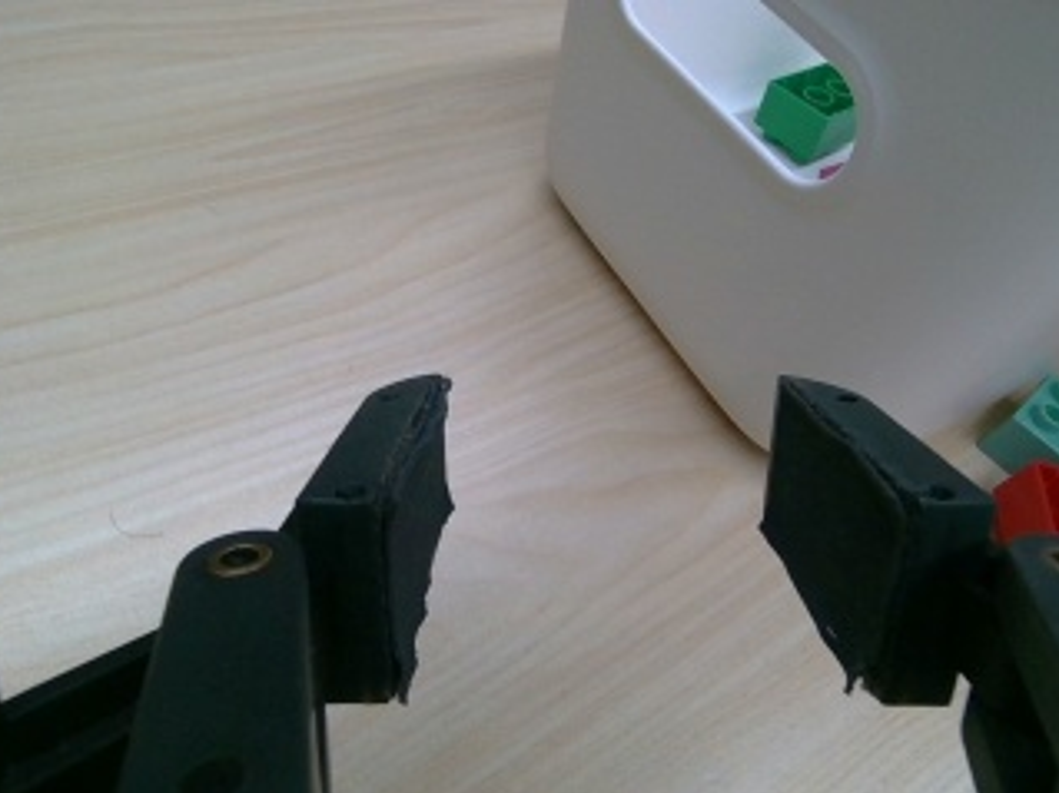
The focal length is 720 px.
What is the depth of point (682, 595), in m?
0.194
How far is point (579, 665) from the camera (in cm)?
17.9
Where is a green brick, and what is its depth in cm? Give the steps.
Pixel: (808, 111)
Edge pixels: (787, 76), (826, 154)
Size in pixels = sqrt((826 - 787)^2 + (154 - 76)^2) = 87 px
True size: about 3.6 cm
Depth = focal length * true size / size in pixels = 720 * 3.6 / 87 = 29.8 cm
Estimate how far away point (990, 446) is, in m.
0.236
